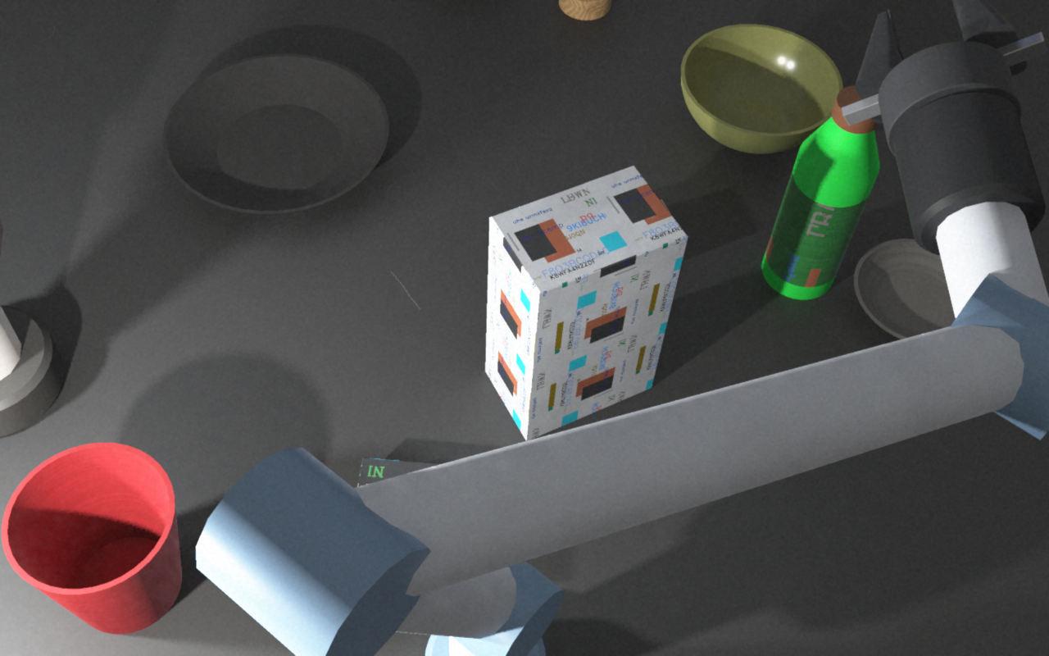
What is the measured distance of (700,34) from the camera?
3.359 ft

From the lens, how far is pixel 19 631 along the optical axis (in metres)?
0.690

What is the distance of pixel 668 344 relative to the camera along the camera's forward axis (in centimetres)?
83.0

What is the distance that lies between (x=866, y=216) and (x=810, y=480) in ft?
0.801

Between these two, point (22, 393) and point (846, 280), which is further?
point (846, 280)

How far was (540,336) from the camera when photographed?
0.683 m

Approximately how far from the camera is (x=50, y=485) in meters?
0.661

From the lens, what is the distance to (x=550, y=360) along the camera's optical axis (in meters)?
0.710

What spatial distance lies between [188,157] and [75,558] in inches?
13.00

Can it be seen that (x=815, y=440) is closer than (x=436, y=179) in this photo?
Yes

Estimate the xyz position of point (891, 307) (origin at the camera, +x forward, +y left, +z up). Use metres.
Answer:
(0.852, -0.267, 0.015)

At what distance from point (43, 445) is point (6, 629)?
0.124 meters

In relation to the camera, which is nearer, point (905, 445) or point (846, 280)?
point (905, 445)

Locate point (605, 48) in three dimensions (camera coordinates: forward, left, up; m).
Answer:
(1.008, -0.069, 0.240)

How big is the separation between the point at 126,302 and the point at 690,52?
0.473 metres

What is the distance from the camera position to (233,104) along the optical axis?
93.7 centimetres

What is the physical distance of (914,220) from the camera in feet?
1.836
